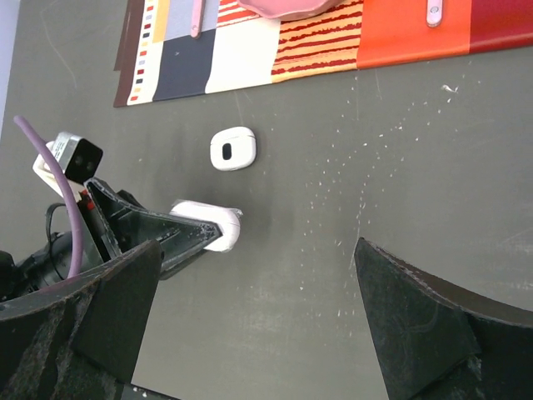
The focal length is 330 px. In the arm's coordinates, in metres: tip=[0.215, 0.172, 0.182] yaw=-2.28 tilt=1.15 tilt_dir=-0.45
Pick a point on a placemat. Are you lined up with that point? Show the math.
Placemat: at (243, 49)
Going straight down, the gripper lands at: (351, 259)
Offset right in the picture ≈ -0.110 m
Offset up in the picture ≈ 0.245 m
Picture right, in the arm's axes = (cos(yaw), sin(yaw)) = (cos(-2.28), sin(-2.28)) = (-0.651, -0.759)
Picture up, in the arm's axes = (-sin(yaw), cos(yaw)) = (0.759, -0.651)
Move = offset right × picture right + offset up × picture up = -0.110 × (-0.651, -0.759) + 0.245 × (0.759, -0.651) = (0.258, -0.076) m
New position = tip + move = (0.215, 0.172) + (0.258, -0.076) = (0.473, 0.096) m
Distance to move = √(0.258² + (-0.076)²) = 0.269 m
Lined up (within 0.02 m)? 0.269 ≥ 0.02, so no
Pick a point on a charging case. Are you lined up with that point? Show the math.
Charging case: at (234, 147)
Going straight down, the gripper lands at: (351, 259)
Offset right in the picture ≈ -0.109 m
Offset up in the picture ≈ 0.116 m
Picture right, in the arm's axes = (cos(yaw), sin(yaw)) = (cos(-2.28), sin(-2.28)) = (-0.651, -0.759)
Picture up, in the arm's axes = (-sin(yaw), cos(yaw)) = (0.759, -0.651)
Move = offset right × picture right + offset up × picture up = -0.109 × (-0.651, -0.759) + 0.116 × (0.759, -0.651) = (0.159, 0.007) m
New position = tip + move = (0.215, 0.172) + (0.159, 0.007) = (0.374, 0.179) m
Distance to move = √(0.159² + 0.007²) = 0.159 m
Lined up (within 0.02 m)? 0.159 ≥ 0.02, so no
